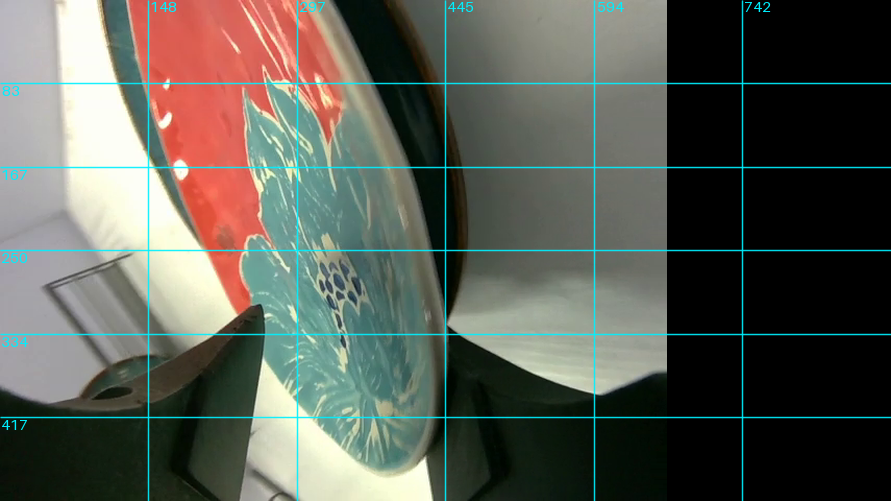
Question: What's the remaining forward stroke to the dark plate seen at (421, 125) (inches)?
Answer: 0.3 inches along the approach axis.

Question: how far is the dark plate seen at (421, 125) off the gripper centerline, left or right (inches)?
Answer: 0.9 inches right, approximately.

